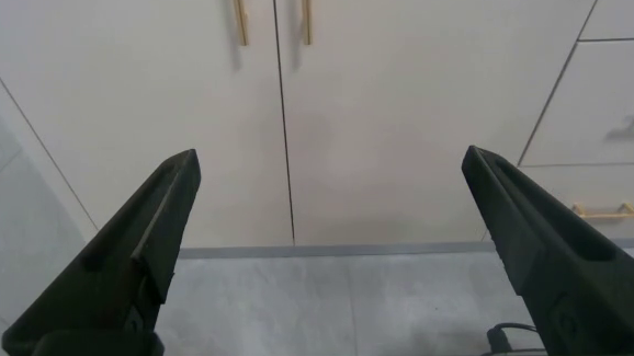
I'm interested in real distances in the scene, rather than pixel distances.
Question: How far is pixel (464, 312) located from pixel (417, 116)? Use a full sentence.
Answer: The distance separating pixel (464, 312) and pixel (417, 116) is roughly 43.9 cm.

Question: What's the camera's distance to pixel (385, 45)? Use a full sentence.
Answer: The scene depth at pixel (385, 45) is 45.5 cm.

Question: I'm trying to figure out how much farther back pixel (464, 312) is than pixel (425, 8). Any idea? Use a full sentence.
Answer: Behind pixel (425, 8), at a greater camera distance, sits pixel (464, 312), by 29.2 cm.

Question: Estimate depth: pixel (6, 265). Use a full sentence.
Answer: The distance from the camera to pixel (6, 265) is 48.9 cm.

